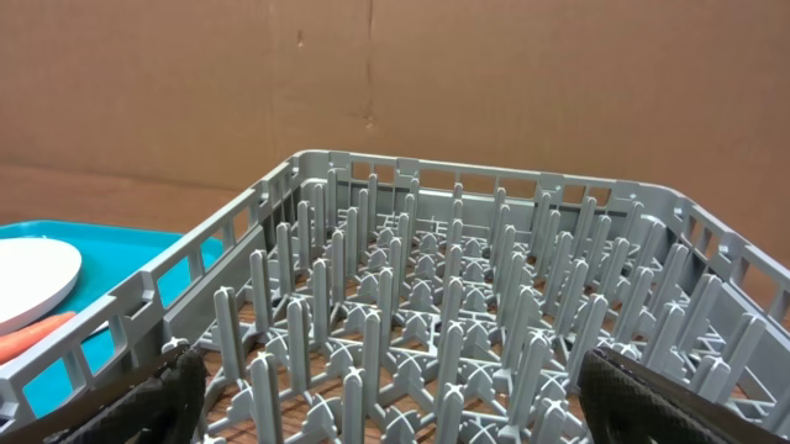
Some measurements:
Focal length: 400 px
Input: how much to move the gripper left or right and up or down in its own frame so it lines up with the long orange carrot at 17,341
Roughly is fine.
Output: 12 in left / 6 in down
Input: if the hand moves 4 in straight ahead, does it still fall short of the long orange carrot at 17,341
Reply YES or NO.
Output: YES
